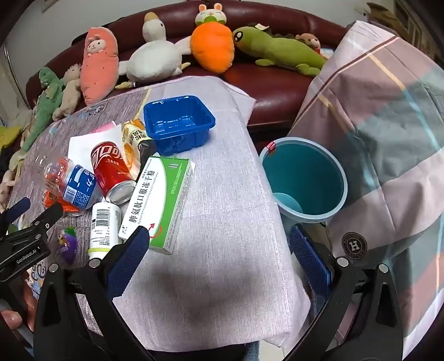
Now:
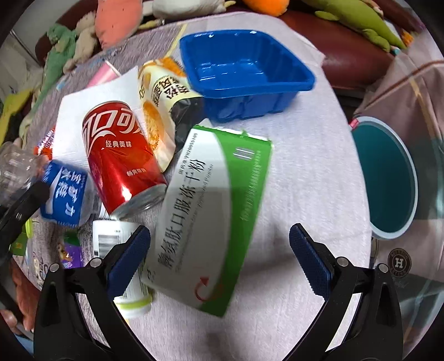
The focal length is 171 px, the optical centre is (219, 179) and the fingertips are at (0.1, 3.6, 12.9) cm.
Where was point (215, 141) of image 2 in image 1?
[160, 161]
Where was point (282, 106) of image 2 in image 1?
[200, 141]
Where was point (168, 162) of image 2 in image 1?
[137, 175]
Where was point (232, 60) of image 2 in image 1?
[176, 117]
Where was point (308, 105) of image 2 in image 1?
[220, 138]
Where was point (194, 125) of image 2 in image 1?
[150, 155]
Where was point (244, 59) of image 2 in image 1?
[184, 116]
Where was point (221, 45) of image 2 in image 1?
[168, 108]
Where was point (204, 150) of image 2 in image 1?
[154, 166]
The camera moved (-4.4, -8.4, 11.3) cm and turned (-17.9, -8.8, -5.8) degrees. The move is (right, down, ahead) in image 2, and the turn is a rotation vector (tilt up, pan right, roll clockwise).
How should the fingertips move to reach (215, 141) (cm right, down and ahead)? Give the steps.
Match in image 1: (160, 161)
Lens distortion: small
Corrected for the turn = (160, 161) rotated by (17.9, 8.8, 5.8) degrees = (189, 100)
Shift in y = 100 - 141 = -41 px
Pixels from centre = 100 - 179 = -79 px
Depth = (focal length × move down - pixels from centre × move ahead) / shift = (171 × (-8.4) - (-79) × 11.3) / (-41) = (-1436.4 - (-892.7)) / (-41) = -543.7 / (-41) = 13.3 cm
Right of the camera = (x - centre x) × depth / focal length = (215 - 219) × 13.3 / 171 = -0.3 cm
Down from the camera = (y - centre y) × depth / focal length = (141 - 179) × 13.3 / 171 = -3.0 cm
From the fingertips = (right, down, depth) - fingertips = (-0.3, -3.0, 13.3) - (0.1, 3.6, 12.9) = (-0.4, -6.6, 0.4) cm
Between the fingers? no
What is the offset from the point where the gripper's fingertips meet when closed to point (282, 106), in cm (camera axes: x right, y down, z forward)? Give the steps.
Match in image 1: (200, 141)
Lens distortion: too large to triangulate
Depth ≈ 15.8 cm
Right of the camera ≈ 6.6 cm
Down from the camera ≈ -7.6 cm
From the fingertips = (right, down, depth) - fingertips = (6.6, -7.6, 15.8) - (0.1, 3.6, 12.9) = (6.5, -11.2, 2.9) cm
Between the fingers? no
